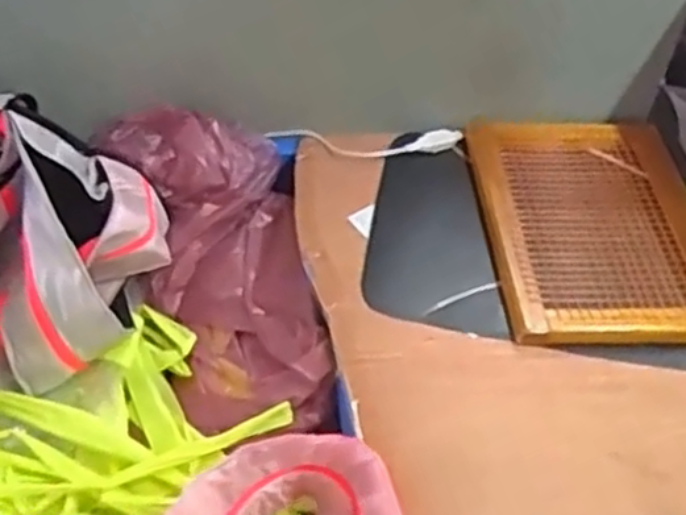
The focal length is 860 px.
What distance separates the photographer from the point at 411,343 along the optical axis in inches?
32.94

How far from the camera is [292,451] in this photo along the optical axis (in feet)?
2.39

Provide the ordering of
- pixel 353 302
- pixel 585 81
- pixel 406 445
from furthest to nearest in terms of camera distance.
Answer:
pixel 585 81 > pixel 353 302 > pixel 406 445

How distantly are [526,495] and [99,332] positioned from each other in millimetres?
433

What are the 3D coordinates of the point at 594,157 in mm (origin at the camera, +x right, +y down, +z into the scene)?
(297, -118, 1018)

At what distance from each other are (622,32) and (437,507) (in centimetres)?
61.0

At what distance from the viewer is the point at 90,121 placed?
1.01 m

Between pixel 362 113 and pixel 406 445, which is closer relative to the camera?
pixel 406 445

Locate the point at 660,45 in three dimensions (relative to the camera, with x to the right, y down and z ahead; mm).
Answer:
(375, -251, 1021)

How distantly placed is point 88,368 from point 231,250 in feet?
0.65

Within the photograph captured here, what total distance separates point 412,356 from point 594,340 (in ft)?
0.60

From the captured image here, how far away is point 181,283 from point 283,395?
175 mm

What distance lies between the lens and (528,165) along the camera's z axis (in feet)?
3.25

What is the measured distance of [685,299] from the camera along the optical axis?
88.7 centimetres

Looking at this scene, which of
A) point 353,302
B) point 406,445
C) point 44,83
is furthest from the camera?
point 44,83

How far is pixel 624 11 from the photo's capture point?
0.99 meters

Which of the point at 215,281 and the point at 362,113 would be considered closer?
the point at 215,281

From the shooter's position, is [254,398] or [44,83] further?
[44,83]

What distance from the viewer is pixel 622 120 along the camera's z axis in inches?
42.50

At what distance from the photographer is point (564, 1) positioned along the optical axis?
985 mm

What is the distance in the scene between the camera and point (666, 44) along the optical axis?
3.350 feet

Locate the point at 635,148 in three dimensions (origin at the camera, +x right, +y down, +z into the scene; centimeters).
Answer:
(35.3, -13.2, 104.4)

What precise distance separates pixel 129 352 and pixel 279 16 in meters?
0.40
